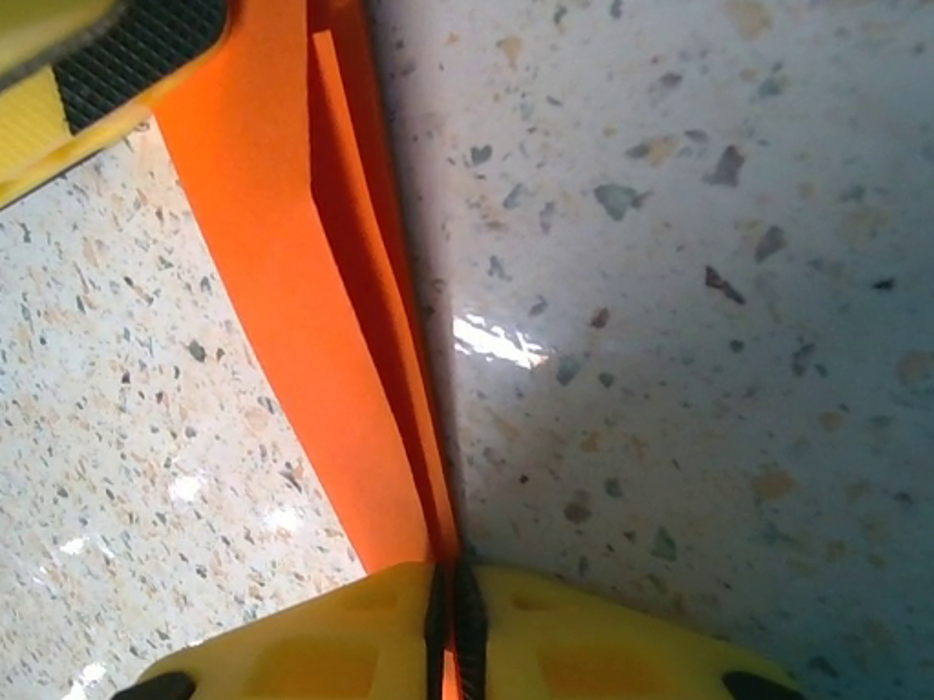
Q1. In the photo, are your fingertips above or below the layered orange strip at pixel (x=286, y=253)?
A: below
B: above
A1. A

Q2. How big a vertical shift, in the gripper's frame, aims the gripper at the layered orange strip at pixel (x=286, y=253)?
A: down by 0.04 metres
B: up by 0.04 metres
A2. B

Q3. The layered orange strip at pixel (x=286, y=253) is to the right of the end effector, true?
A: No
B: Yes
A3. A

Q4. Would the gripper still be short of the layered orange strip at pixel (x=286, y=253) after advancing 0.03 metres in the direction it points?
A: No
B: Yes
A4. A

